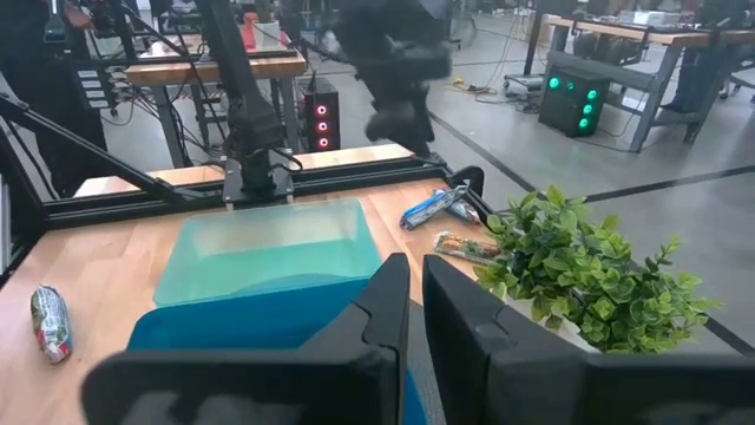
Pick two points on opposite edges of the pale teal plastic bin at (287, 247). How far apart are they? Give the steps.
Real size ~ 25.4 cm
Edges: (167, 262), (371, 235)
Size in the image = sqrt((371 - 167)**2 + (262 - 235)**2) = 206 px
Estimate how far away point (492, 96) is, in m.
4.342
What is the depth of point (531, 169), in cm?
276.3
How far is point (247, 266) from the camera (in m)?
0.556
